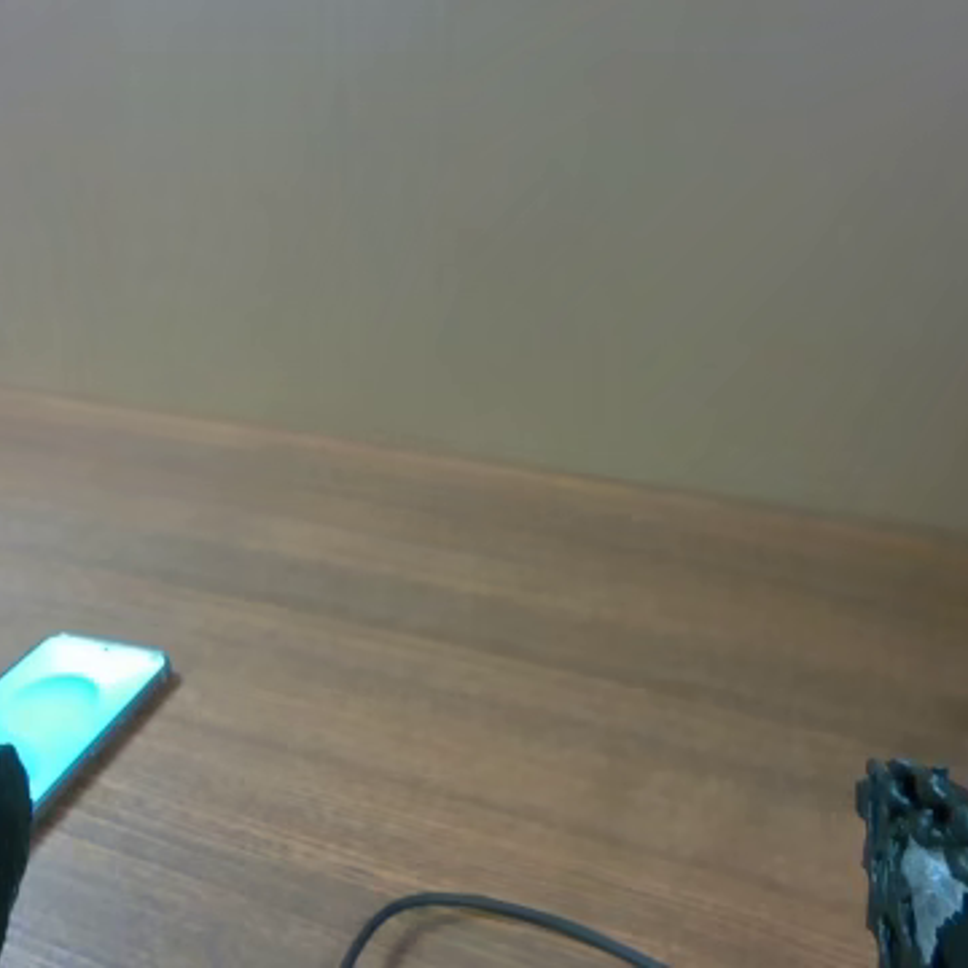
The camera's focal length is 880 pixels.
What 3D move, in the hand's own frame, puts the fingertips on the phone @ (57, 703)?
0.175 m to the left, 0.176 m down, 0.234 m forward

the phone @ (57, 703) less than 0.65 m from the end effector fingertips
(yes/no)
yes

